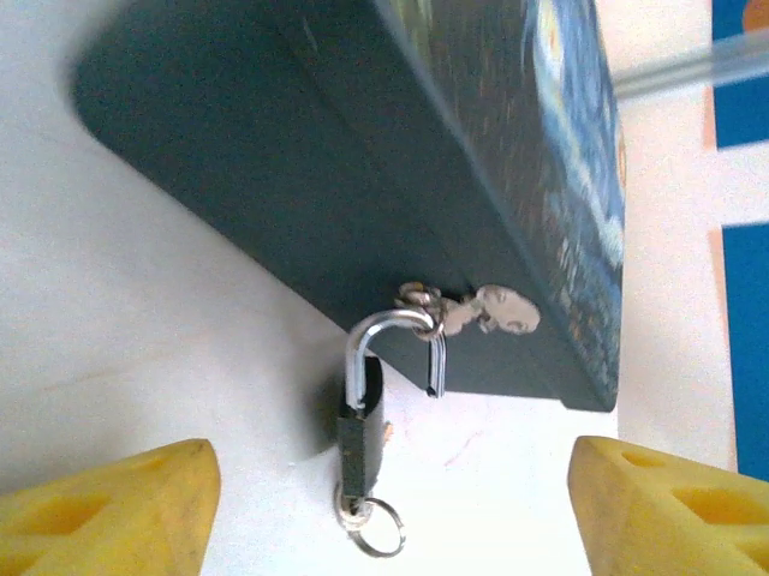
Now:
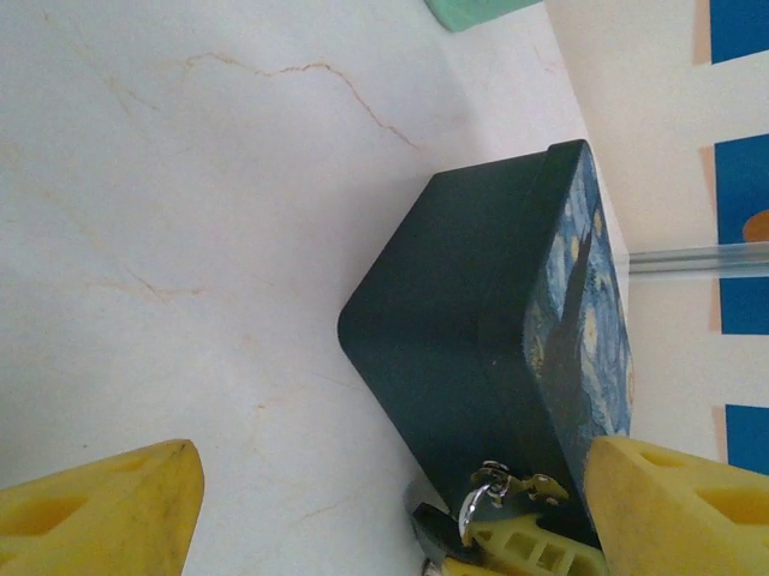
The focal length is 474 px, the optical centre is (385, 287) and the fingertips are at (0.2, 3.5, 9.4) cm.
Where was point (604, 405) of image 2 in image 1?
[587, 172]
